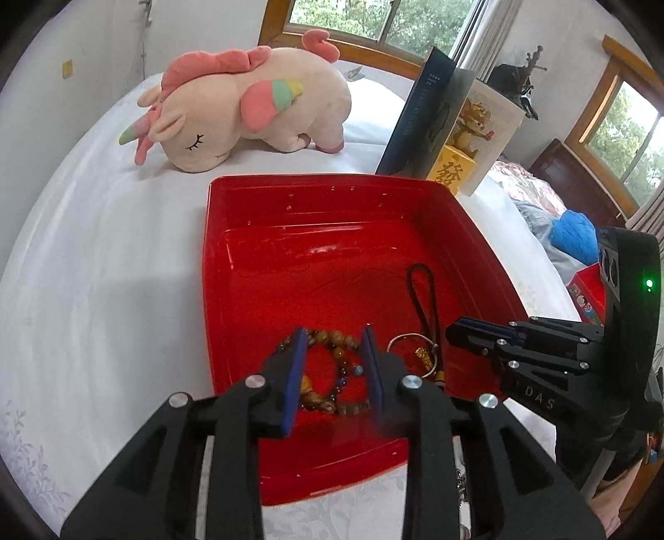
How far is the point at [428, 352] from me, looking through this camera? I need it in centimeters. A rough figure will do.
21 cm from the camera.

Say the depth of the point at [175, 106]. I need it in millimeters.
The camera is 185 mm from the point at [175, 106].

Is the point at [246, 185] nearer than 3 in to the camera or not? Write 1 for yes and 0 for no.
0

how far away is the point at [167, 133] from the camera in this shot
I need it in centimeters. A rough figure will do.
I'd say 19 cm.

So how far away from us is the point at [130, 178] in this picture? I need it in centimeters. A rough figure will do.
25 cm, roughly.

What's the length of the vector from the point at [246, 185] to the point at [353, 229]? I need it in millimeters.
The distance is about 128 mm.

